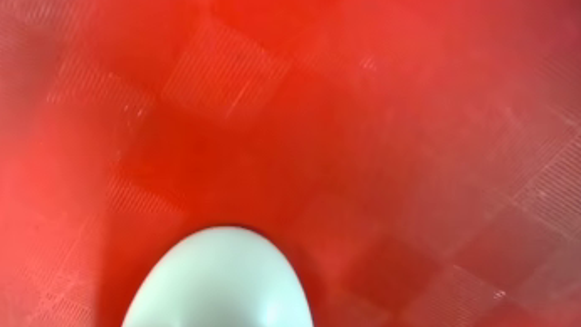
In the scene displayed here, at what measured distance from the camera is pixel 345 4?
6.9 cm

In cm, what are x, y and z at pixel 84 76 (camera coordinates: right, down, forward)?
(-2.7, -1.2, 6.9)

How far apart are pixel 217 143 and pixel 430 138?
29 millimetres

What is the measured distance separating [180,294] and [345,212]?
0.03m

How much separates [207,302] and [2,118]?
0.128ft

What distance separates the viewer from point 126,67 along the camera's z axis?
0.228 feet

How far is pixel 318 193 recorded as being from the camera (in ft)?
0.26

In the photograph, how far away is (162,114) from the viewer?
0.239ft

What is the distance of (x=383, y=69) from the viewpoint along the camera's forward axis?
7.3 centimetres

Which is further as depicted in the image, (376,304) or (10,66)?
(376,304)

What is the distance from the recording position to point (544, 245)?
87mm

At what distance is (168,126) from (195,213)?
0.01 metres

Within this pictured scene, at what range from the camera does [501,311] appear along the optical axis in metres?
0.09

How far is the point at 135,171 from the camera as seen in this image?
0.250ft

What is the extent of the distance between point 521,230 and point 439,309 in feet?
0.06

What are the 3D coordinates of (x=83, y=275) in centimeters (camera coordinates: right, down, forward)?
(-3.3, 1.8, 8.3)

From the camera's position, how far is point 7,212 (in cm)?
7.7

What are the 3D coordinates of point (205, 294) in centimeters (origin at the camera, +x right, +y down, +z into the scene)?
(-1.2, 1.9, 7.8)
